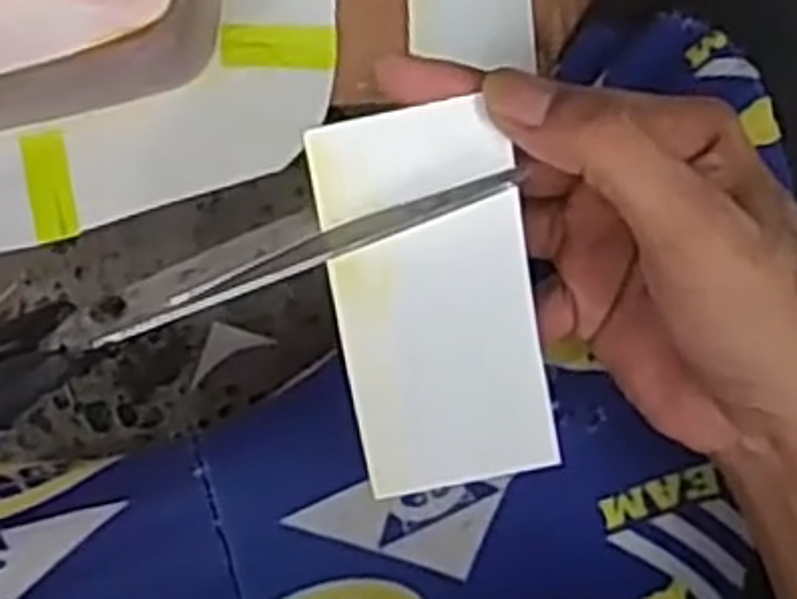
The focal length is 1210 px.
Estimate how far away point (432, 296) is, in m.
0.319
